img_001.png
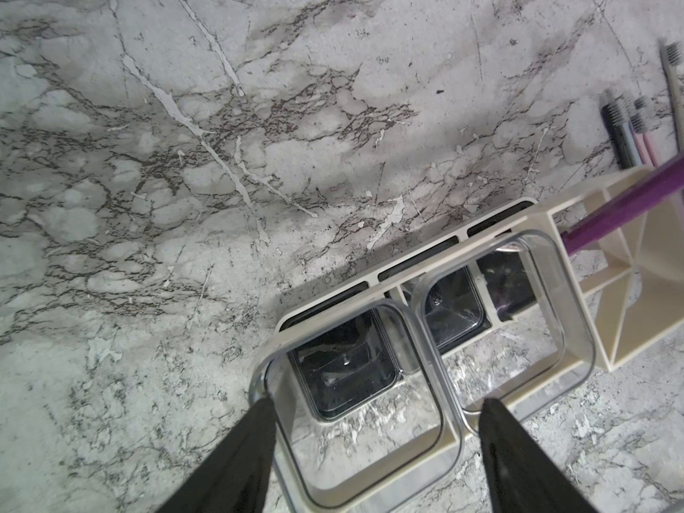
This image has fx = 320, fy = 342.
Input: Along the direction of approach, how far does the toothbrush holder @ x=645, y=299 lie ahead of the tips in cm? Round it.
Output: 8
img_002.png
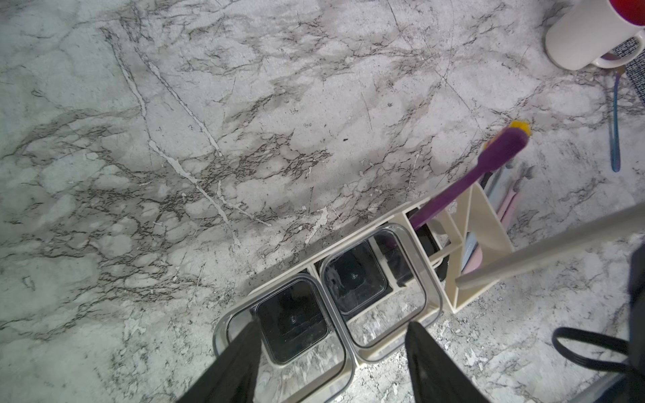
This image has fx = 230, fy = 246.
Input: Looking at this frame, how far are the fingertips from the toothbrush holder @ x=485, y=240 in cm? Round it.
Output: 17
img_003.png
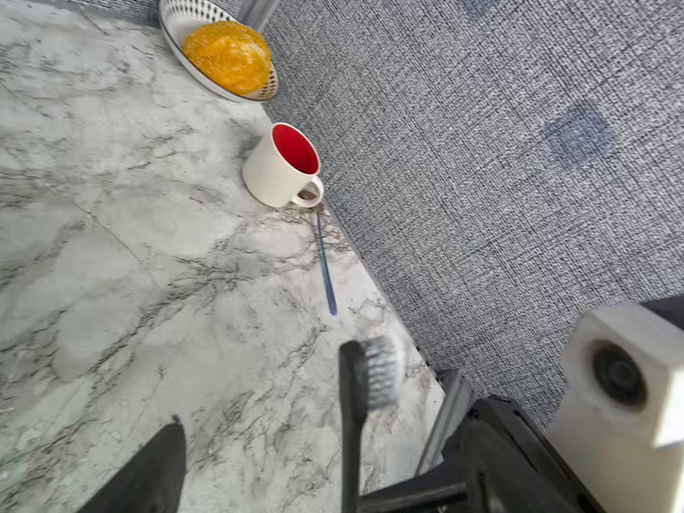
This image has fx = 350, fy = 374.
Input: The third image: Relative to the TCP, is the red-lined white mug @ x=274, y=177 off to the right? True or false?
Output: False.
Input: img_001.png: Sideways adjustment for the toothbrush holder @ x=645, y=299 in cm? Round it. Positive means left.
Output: -15
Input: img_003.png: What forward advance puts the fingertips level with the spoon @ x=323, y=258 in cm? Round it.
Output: 39
